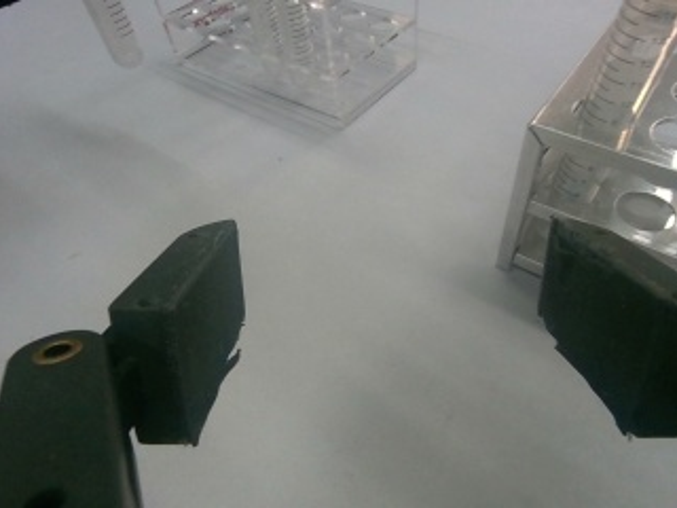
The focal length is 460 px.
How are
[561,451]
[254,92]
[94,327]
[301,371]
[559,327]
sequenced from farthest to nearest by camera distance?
1. [254,92]
2. [94,327]
3. [301,371]
4. [561,451]
5. [559,327]

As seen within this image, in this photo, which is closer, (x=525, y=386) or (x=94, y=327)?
(x=525, y=386)

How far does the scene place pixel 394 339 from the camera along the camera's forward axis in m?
0.18

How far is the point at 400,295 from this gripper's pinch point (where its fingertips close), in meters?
0.08

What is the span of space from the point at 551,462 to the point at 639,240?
77mm

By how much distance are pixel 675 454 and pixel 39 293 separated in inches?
10.13

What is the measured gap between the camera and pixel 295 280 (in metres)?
0.20

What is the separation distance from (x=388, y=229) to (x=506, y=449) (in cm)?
10.5

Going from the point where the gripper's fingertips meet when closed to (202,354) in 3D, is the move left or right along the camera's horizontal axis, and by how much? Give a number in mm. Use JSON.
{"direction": "left", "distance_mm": 37}

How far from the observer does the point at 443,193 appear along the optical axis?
0.23 metres

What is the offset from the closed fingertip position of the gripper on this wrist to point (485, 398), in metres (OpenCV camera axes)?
(0.038, 0.043, 0.048)

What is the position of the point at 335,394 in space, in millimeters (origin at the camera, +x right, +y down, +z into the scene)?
(-1, 51, 167)

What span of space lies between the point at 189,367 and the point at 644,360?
0.07 metres

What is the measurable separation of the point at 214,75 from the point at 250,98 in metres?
0.04

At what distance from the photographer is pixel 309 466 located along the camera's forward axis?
152 millimetres

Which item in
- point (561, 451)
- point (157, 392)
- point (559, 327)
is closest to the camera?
point (157, 392)

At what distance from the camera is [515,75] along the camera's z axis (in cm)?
28.6

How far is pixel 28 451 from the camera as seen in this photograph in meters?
0.05

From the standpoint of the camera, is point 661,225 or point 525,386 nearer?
point 661,225

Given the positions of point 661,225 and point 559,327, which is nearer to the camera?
point 559,327

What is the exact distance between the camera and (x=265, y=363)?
0.18 m

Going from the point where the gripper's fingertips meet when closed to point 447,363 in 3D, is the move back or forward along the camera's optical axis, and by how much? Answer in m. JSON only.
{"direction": "forward", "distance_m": 0.058}

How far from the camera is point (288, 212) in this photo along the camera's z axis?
0.23m

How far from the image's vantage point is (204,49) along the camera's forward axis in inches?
13.48

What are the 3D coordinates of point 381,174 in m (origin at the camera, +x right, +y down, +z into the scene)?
(0.023, -0.041, 0.239)

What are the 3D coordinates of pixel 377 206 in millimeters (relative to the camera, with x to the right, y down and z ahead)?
(19, -23, 225)

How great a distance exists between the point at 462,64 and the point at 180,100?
0.19 meters
